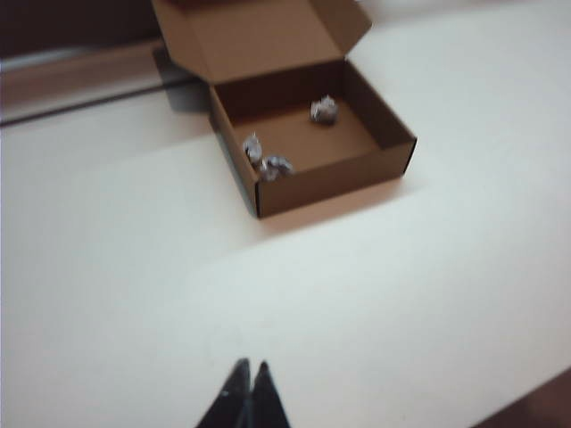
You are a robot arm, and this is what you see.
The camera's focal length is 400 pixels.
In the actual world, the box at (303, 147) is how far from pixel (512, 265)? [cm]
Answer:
29.1
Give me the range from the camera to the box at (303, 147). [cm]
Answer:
55.4
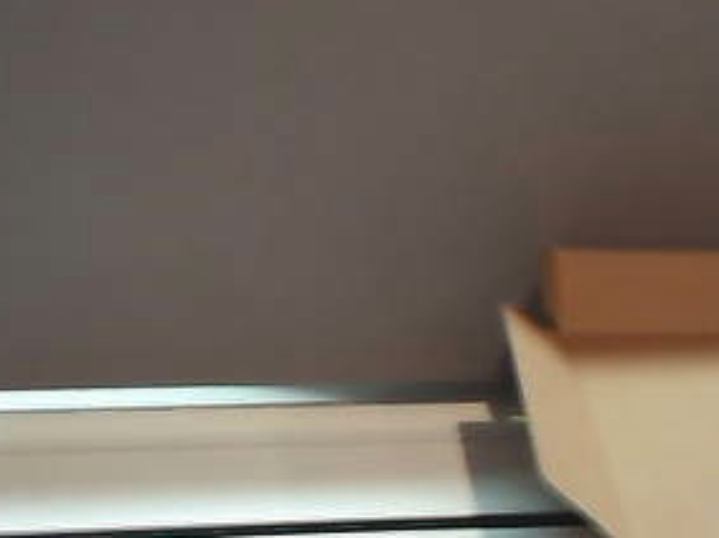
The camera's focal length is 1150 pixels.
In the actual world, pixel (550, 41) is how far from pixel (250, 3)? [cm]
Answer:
17.6
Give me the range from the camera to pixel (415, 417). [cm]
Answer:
77.4
